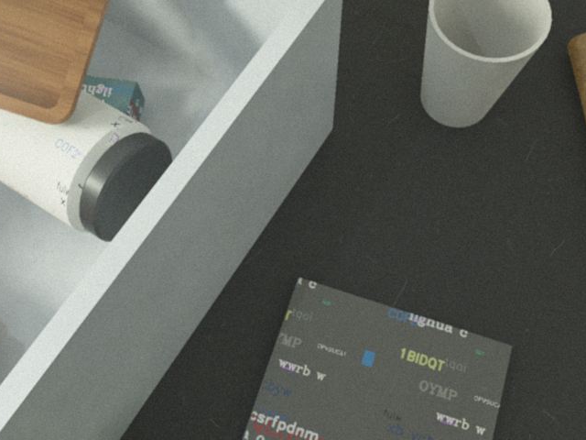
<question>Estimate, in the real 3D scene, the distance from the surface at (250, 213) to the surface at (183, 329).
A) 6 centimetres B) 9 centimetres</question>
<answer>B)</answer>
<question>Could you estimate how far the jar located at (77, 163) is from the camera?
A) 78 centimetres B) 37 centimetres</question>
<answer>B)</answer>
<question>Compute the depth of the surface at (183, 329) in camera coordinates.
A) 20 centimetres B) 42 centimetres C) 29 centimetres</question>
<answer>B)</answer>
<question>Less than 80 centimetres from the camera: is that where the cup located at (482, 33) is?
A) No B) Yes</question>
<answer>B)</answer>
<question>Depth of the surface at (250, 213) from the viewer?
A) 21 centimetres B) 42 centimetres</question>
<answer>B)</answer>
